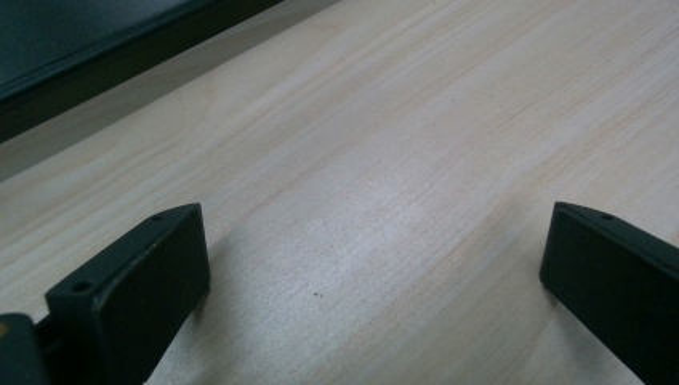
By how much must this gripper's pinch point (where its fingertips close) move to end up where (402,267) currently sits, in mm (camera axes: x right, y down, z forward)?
(14, 21, 19)

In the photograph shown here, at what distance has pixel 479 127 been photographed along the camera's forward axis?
0.151 metres

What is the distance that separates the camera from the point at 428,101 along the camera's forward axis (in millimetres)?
156

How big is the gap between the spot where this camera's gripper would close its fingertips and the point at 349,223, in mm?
26

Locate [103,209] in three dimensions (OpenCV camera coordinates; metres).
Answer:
(-0.096, 0.007, 0.140)

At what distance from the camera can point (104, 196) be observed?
142mm

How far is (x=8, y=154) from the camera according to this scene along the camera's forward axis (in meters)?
0.146

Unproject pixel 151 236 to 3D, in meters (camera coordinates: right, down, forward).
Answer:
(-0.042, 0.010, 0.077)

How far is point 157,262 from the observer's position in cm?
7.5

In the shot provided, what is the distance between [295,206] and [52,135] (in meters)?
0.112

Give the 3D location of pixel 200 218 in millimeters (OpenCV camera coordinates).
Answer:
(-38, 7, 95)

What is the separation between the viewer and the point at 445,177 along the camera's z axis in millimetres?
144

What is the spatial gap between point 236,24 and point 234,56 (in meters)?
0.018

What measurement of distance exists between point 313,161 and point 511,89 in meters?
0.096

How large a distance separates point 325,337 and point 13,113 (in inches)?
5.84

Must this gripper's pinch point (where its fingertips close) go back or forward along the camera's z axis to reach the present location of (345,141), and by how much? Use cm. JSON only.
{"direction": "forward", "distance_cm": 3.7}

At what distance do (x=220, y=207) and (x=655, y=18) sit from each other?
0.742ft

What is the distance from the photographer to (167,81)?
0.525ft

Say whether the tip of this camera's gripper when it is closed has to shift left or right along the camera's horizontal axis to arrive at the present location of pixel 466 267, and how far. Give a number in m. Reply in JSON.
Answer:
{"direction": "right", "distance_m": 0.039}

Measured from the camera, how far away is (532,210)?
13.9 centimetres

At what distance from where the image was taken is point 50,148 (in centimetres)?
14.8
